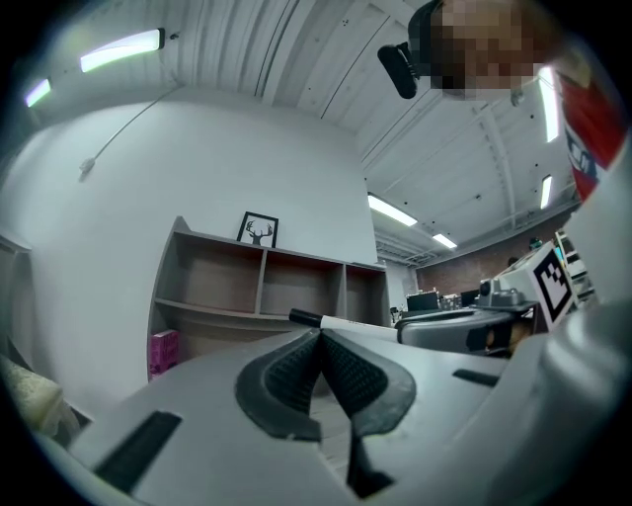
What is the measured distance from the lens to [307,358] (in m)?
0.09

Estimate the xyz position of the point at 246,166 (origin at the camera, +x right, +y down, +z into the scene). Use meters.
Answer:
(-0.385, -0.470, 0.702)

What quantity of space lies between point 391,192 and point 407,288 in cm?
391.2

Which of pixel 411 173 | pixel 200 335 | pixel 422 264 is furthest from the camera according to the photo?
pixel 422 264

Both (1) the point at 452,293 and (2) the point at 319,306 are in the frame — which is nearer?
(2) the point at 319,306

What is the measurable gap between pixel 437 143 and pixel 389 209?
3.656 ft

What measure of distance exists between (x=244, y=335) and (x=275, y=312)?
14.1cm

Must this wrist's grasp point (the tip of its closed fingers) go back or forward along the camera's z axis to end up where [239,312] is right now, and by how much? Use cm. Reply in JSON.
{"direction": "forward", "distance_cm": 27.2}

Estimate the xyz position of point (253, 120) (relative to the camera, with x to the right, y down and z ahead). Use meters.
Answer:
(-0.481, -1.004, 0.853)

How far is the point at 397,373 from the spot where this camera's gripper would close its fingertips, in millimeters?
70

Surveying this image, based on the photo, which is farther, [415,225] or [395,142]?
[415,225]

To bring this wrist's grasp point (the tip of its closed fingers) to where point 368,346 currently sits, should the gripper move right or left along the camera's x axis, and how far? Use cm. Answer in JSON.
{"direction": "right", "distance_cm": 2.1}

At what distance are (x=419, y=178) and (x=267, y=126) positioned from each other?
7.219ft

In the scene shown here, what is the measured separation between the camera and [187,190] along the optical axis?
527 millimetres

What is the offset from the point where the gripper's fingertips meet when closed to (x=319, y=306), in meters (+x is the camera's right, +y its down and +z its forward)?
(0.003, 0.182, 0.515)

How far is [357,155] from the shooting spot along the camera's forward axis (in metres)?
1.27

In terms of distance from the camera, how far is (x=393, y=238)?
357.5cm

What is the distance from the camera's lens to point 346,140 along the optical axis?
128.9 centimetres

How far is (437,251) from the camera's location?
4210mm

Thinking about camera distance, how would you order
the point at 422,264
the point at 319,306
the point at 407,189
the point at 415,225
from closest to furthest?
the point at 319,306 < the point at 407,189 < the point at 415,225 < the point at 422,264

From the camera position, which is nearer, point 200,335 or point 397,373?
point 397,373

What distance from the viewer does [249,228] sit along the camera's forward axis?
1.898ft

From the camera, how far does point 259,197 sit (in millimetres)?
677

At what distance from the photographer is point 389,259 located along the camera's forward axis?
470.7cm

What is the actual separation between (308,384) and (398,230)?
12.680 ft

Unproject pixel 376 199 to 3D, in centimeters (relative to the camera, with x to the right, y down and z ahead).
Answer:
(78.9, -71.0, 183.1)

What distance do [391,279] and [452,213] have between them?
2.70 meters
